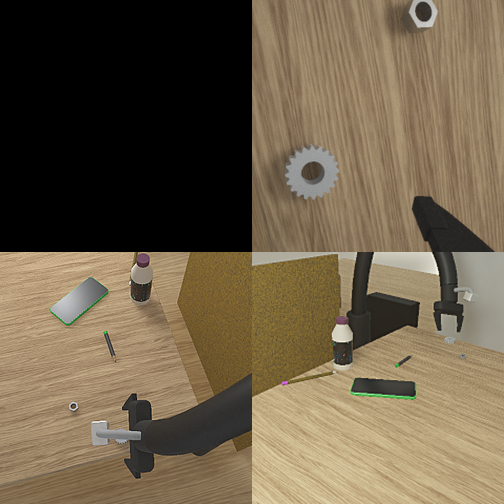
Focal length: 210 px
1. Can you see whether the gear at (x=316, y=183) or the nut at (x=424, y=10) is farther from the camera?
The nut lies farther out.
2. I want to know how far pixel (x=403, y=138) is from the camera.
16.1 centimeters.
3. How do pixel (x=409, y=248) and pixel (x=479, y=191) compare, which is closer to the camera?
Pretty sure it's pixel (x=409, y=248).
4. Pixel (x=477, y=4) — depth?
Maybe 18.5 centimeters.
5. Please report the distance between the lens and pixel (x=502, y=17).
19.7 centimeters or so.
6. At what distance from the camera does pixel (x=318, y=2) appear?
That's 13.1 centimeters.
7. Pixel (x=469, y=14) — depth?
About 18.2 centimeters.
8. What is the true 3D distance from the gear at (x=316, y=183) to the nut at (x=424, y=10)?
Looks like 13.6 centimeters.
